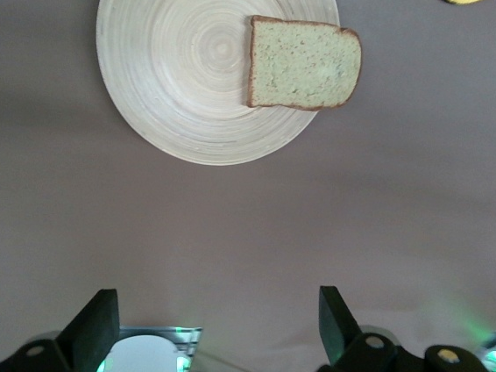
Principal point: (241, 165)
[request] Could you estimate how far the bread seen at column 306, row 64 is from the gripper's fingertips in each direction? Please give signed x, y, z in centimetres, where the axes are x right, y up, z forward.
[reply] (9.3, 19.2, 27.2)
